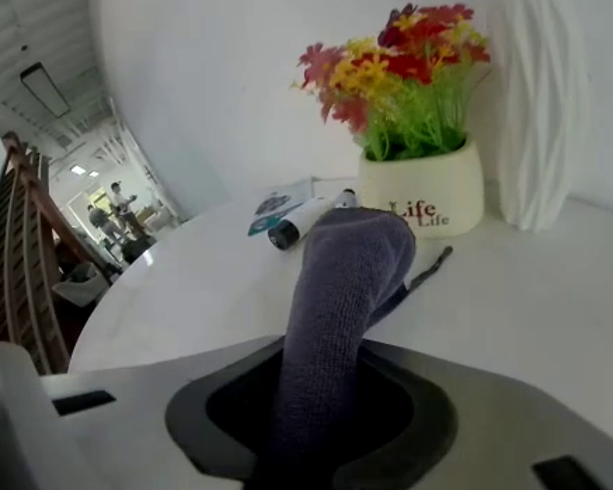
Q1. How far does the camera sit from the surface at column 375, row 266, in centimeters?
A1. 10.2 cm

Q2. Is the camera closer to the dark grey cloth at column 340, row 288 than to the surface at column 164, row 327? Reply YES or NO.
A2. YES

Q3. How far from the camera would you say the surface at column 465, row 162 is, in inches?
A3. 5.2 in

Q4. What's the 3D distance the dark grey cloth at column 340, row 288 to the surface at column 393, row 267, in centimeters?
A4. 3.7 cm

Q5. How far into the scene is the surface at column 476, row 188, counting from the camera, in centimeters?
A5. 14.1 cm

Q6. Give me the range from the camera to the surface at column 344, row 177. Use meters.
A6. 0.343 m

